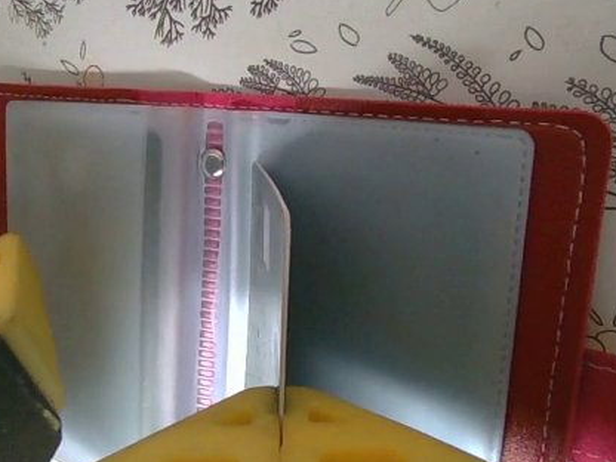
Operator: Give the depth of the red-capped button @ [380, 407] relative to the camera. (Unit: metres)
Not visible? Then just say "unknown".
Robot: unknown
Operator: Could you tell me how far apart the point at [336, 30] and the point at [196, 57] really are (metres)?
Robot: 0.036 metres
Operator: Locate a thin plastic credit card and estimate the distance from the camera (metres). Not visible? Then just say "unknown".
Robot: [268, 283], 0.126 metres
